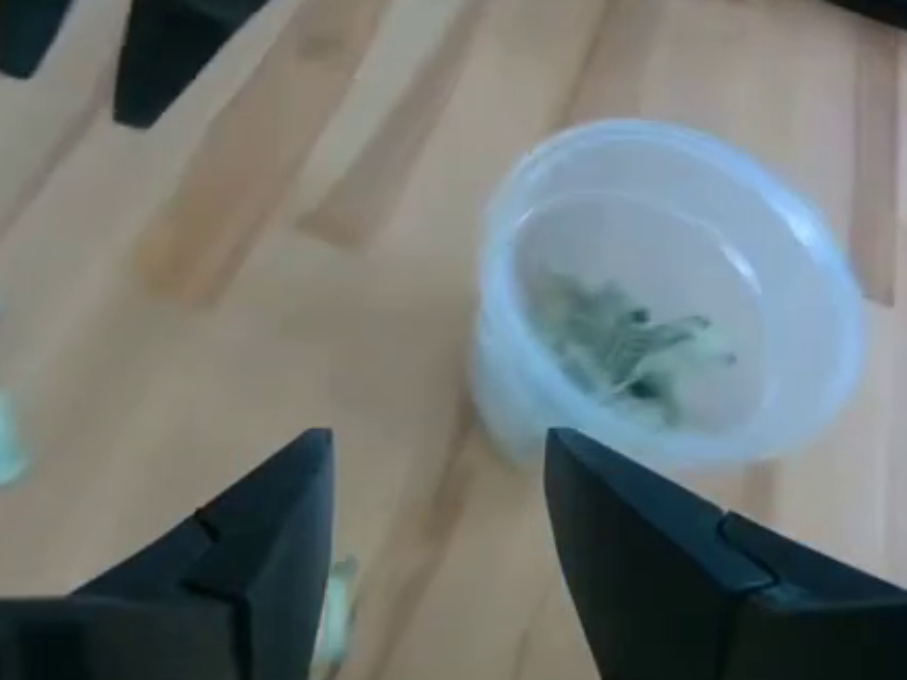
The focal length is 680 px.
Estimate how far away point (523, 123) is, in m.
0.314
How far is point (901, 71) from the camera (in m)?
0.369
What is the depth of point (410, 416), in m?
0.245
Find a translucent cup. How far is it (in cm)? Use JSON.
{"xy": [666, 310], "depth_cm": 24.4}
